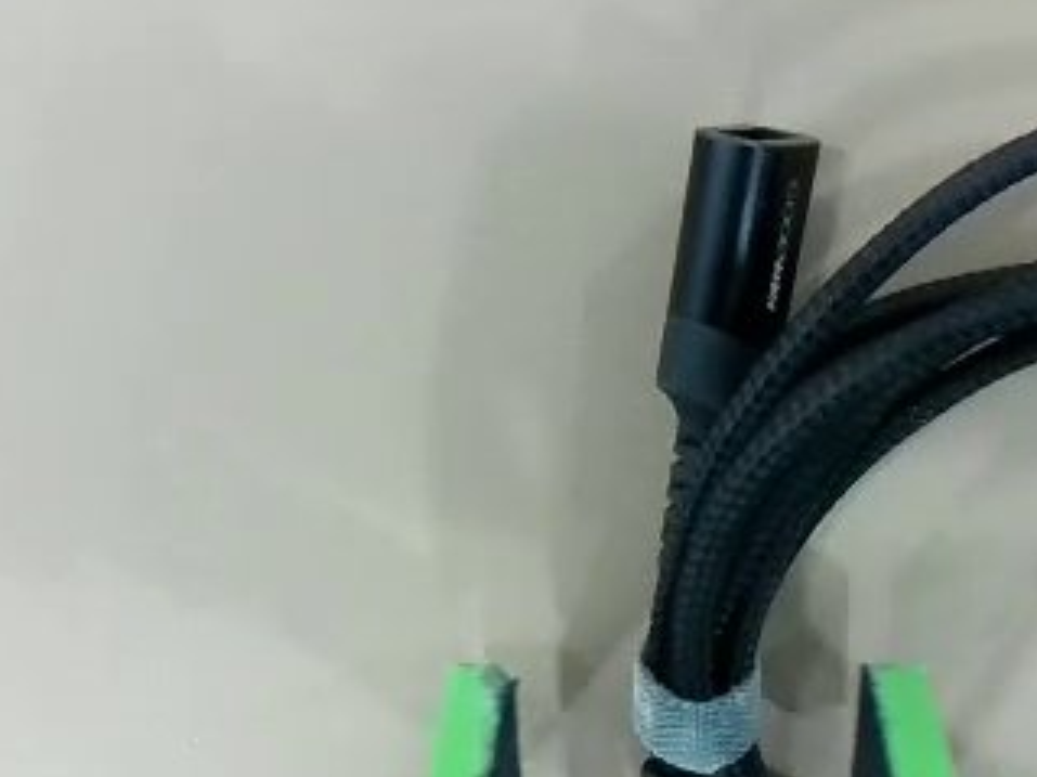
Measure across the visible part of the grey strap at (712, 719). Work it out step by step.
Actual span ~ 1.5 cm
Edge pixels: (631, 717), (758, 721)
Span in pixels = sqrt((758 - 631)**2 + (721 - 717)**2) = 127 px
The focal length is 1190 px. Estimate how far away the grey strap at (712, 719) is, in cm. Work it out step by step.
Depth = focal length * actual span / span in pixels = 1190 * 1.5 / 127 = 14.1 cm
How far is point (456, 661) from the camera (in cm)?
15.4
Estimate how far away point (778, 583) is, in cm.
13.9
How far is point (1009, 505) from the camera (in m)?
0.150
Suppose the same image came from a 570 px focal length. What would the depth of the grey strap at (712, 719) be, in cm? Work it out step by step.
Depth = focal length * actual span / span in pixels = 570 * 1.5 / 127 = 6.7 cm
